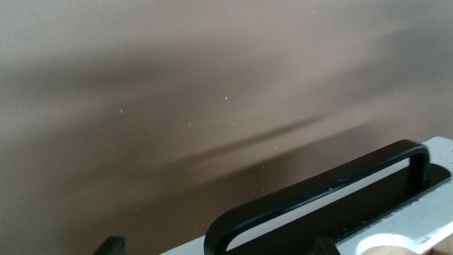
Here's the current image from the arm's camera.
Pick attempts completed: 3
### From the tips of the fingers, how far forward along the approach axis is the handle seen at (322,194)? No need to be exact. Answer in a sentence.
The gripper's remaining advance to be level with the handle seen at (322,194) is 3cm.

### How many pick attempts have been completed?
3 attempts

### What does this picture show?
It shows a close view of a smooth, slightly shiny brownish surface with a few pale specks, and a black looped bar on a pale grey piece at the lower right.

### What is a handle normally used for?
Gripping or holding something

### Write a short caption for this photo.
A black bar-shaped part stands out against a smooth brownish surface.

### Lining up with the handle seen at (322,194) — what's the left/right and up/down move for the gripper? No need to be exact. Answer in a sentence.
Depth aside, aligning with the handle seen at (322,194) needs a move of 6cm right and 2cm up.

